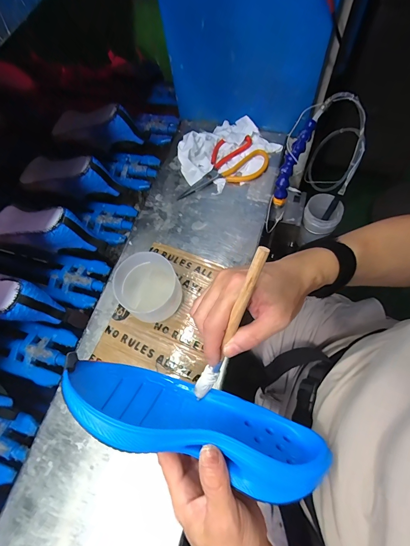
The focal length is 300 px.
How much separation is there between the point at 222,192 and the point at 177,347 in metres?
0.311

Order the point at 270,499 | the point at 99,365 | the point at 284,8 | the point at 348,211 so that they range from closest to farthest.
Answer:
1. the point at 270,499
2. the point at 99,365
3. the point at 284,8
4. the point at 348,211

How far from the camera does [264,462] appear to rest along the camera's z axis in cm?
25.2

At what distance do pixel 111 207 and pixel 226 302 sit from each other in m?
0.471

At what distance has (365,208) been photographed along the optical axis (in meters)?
1.339

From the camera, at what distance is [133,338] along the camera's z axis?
466mm

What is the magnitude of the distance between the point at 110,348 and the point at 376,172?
1.483 metres

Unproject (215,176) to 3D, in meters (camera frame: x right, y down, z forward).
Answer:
(0.021, -0.192, 0.594)

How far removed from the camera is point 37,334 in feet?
1.758

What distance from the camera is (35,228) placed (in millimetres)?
527

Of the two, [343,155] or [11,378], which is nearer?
[11,378]

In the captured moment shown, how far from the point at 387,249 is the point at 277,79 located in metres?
0.414

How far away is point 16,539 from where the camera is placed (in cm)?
38.3

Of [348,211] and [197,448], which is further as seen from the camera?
[348,211]

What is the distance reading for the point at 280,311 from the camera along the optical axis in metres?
0.275

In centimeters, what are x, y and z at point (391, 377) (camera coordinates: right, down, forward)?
(16.6, 9.3, 26.5)

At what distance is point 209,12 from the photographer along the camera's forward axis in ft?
1.604

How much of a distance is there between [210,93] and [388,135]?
1.000 meters

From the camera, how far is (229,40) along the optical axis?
1.714ft

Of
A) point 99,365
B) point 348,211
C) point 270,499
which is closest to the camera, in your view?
point 270,499

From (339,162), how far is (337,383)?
57.14 inches

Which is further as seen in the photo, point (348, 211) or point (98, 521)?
point (348, 211)

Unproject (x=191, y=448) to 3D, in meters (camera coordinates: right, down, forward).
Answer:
(-0.012, 0.159, 0.268)
